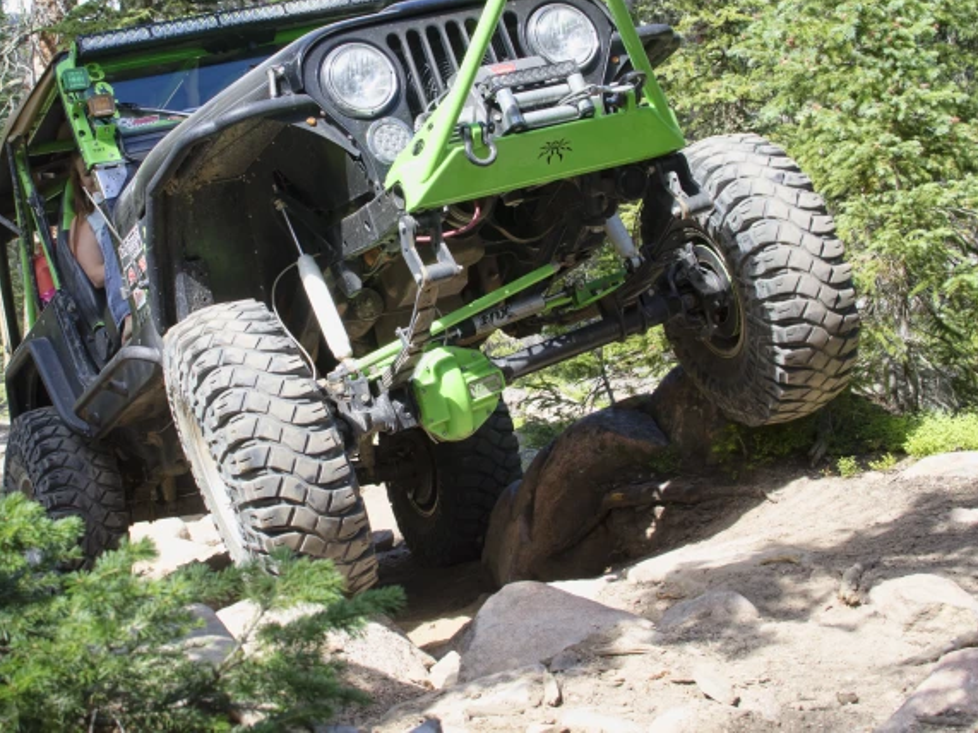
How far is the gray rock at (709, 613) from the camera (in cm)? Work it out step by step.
Opposite edges: (660, 618), (759, 612)
Physical size ≈ 33.2 cm
Size in the image = √((759 − 660)² + (618 − 612)²) = 99 px
Focal length ≈ 1250 px
Distance = focal length × physical size ÷ size in the image = 1250 × 33.2 ÷ 99 = 419.2 cm
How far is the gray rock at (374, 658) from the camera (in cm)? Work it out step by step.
Opposite edges: (330, 653), (433, 658)
Physical size ≈ 36.9 cm
Size in the image = √((433 − 330)² + (658 − 653)²) = 103 px
Distance = focal length × physical size ÷ size in the image = 1250 × 36.9 ÷ 103 = 447.8 cm
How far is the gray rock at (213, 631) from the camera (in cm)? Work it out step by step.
Opposite edges: (208, 606), (209, 663)
Physical size ≈ 16.4 cm
Size in the image = √((209 − 208)² + (663 − 606)²) = 57 px
Distance = focal length × physical size ÷ size in the image = 1250 × 16.4 ÷ 57 = 359.6 cm
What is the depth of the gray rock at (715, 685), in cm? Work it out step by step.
Opposite edges: (693, 669), (739, 703)
Physical size ≈ 16.1 cm
Size in the image = √((739 − 693)² + (703 − 669)²) = 57 px
Distance = focal length × physical size ÷ size in the image = 1250 × 16.1 ÷ 57 = 353.1 cm
